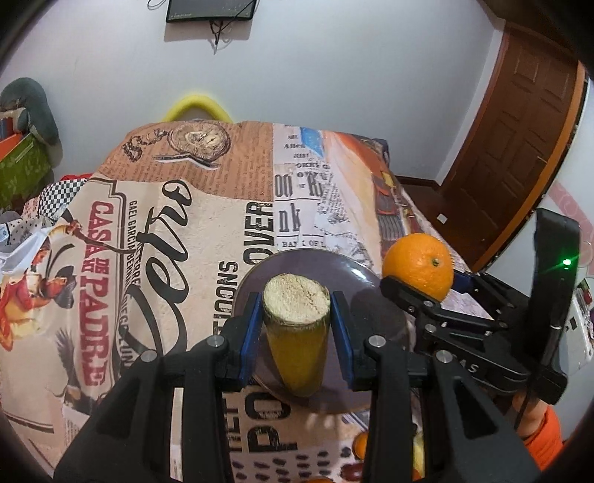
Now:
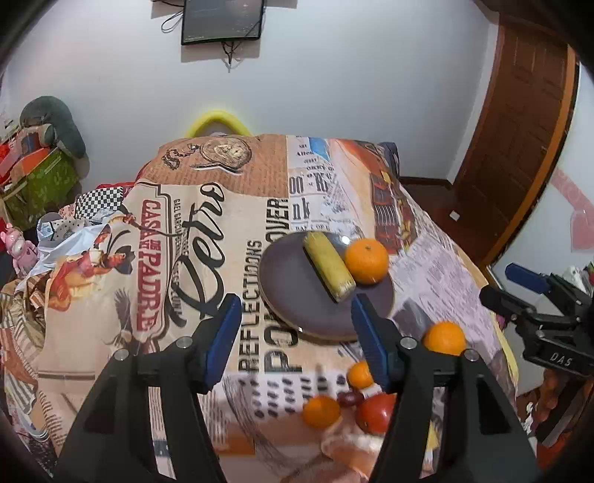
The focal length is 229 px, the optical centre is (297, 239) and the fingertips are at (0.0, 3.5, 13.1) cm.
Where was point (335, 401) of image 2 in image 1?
[339, 477]
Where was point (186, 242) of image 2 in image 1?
[138, 264]
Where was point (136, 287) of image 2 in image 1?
[78, 328]
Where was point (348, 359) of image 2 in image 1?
[355, 427]
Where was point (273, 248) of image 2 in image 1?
[255, 275]
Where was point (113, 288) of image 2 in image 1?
[53, 327]
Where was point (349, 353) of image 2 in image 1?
[357, 419]
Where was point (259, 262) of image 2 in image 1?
[235, 295]
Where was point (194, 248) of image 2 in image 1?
[147, 274]
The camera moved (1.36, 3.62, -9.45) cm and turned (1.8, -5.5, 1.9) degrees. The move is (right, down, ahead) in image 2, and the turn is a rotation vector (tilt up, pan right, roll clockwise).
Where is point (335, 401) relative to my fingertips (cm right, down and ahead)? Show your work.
Match in image 1: (339, 477)
Lens distortion: too large to triangulate
Estimated depth ≈ 18.1 cm
Right of the camera ≈ 3.6 cm
Down from the camera ≈ 15.9 cm
From the fingertips = (right, down, depth) - fingertips = (3.6, 15.9, 18.1) - (0.0, 3.5, 13.1) = (3.6, 12.4, 5.0) cm
Between the fingers? no
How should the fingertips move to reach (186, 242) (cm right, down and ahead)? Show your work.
Match in image 1: (138, 264)
Lens distortion: too large to triangulate
Estimated depth ≈ 31.6 cm
Right of the camera ≈ -16.8 cm
Down from the camera ≈ 0.4 cm
From the fingertips = (right, down, depth) - fingertips = (-16.8, 0.4, 31.6) - (0.0, 3.5, 13.1) = (-16.8, -3.1, 18.5) cm
Between the fingers? no
